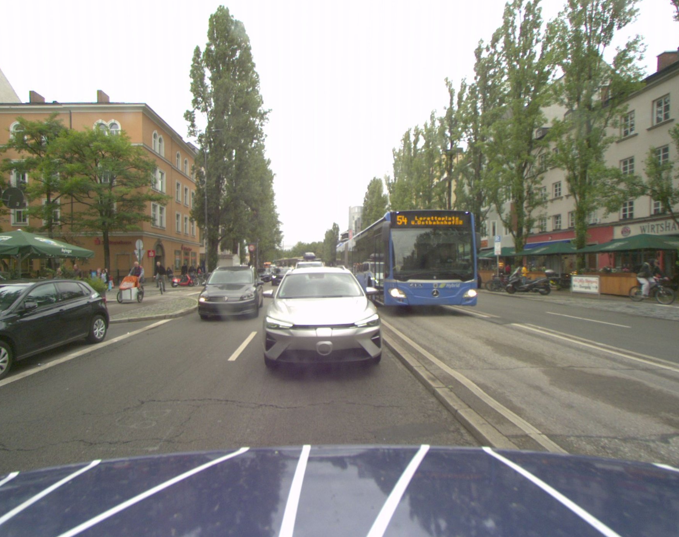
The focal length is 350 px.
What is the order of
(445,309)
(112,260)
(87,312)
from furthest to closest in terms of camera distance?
1. (112,260)
2. (445,309)
3. (87,312)

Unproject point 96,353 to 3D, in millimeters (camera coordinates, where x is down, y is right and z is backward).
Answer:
(1740, -5029, -6745)

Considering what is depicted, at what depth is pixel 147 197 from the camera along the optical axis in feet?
88.7

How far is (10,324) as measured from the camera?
4917mm

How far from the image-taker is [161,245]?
3542 cm

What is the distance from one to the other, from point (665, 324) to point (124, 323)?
1584cm

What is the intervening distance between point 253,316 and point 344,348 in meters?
6.21

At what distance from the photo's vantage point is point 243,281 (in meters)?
12.1

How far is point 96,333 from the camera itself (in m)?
7.02

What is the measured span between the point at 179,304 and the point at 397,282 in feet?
32.5

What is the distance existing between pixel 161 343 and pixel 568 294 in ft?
69.2

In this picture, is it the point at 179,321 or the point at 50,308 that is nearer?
the point at 50,308

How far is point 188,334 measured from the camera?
8731mm

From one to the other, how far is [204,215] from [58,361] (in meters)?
28.5

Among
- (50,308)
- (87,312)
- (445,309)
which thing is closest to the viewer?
(50,308)

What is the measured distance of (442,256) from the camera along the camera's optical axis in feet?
38.2

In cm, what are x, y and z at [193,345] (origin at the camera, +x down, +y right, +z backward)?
(169, -325, -745)

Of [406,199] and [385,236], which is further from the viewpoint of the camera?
[406,199]

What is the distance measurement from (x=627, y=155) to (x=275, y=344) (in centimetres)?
3188

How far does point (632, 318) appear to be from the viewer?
1241cm

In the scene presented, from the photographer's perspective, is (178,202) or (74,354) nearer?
(74,354)

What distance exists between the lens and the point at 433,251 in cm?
1174

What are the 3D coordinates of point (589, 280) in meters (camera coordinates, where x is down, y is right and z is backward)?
(0.54, 11.20, -17.07)
